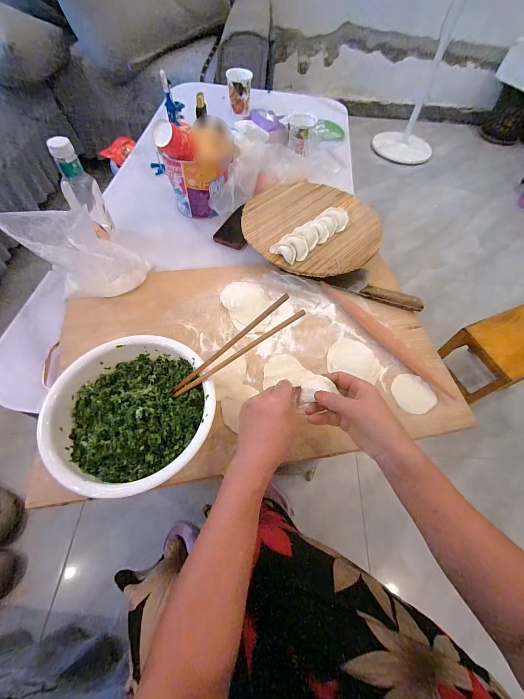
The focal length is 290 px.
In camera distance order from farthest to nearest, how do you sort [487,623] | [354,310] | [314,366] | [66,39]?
1. [66,39]
2. [354,310]
3. [314,366]
4. [487,623]

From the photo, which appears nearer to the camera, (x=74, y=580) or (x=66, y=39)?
(x=74, y=580)

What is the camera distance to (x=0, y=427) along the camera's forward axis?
939mm

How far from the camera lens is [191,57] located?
1475mm

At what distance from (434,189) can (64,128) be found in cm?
219.7

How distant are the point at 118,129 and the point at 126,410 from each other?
1781 millimetres

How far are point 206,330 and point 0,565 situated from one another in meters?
0.841

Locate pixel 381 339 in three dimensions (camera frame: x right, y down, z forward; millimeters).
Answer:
(226, -18, 550)

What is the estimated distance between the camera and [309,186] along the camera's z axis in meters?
0.726

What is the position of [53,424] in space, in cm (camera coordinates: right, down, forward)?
(-27.0, 9.8, 37.7)

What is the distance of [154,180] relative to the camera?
87.6 centimetres

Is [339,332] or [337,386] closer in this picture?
[337,386]

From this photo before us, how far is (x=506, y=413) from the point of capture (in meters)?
1.038

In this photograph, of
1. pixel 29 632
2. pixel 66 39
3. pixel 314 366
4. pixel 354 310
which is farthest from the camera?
pixel 66 39

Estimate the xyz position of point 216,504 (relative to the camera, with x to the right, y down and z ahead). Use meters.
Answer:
(-0.052, 0.180, 0.337)

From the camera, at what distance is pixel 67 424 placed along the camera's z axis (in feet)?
1.312

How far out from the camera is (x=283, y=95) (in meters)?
1.212

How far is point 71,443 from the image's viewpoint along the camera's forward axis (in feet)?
1.291

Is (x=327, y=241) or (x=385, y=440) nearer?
(x=385, y=440)

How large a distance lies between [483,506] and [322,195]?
1.066m

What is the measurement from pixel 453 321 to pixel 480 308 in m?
0.164

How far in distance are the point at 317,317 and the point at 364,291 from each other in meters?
0.125

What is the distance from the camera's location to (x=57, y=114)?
138.8 centimetres
